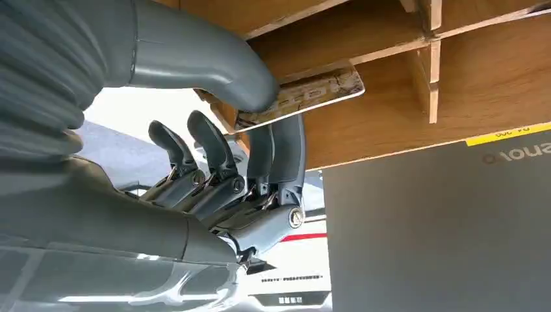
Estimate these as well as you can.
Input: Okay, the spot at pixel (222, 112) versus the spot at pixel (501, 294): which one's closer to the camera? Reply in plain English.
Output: Comparing how far the spot at pixel (222, 112) and the spot at pixel (501, 294) are from the camera, the nearer is the spot at pixel (222, 112).
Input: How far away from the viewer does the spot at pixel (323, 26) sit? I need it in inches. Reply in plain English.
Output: The estimated depth of the spot at pixel (323, 26) from the camera is 5.4 in.
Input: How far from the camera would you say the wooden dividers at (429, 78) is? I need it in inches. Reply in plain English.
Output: The wooden dividers at (429, 78) has a depth from the camera of 5.0 in.
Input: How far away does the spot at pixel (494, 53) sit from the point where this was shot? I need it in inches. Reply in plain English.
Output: Seen from the camera, the spot at pixel (494, 53) lies at a depth of 5.8 in.
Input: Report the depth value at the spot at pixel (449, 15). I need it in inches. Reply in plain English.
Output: From the viewpoint of this photo, the spot at pixel (449, 15) is 4.3 in away.
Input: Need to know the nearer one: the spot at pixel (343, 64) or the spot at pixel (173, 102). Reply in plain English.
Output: Of the spot at pixel (343, 64) and the spot at pixel (173, 102), the camera is closer to the spot at pixel (343, 64).
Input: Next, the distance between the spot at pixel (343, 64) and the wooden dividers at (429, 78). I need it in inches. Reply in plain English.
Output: In the real scene, the spot at pixel (343, 64) and the wooden dividers at (429, 78) are separated by 1.6 in, point to point.
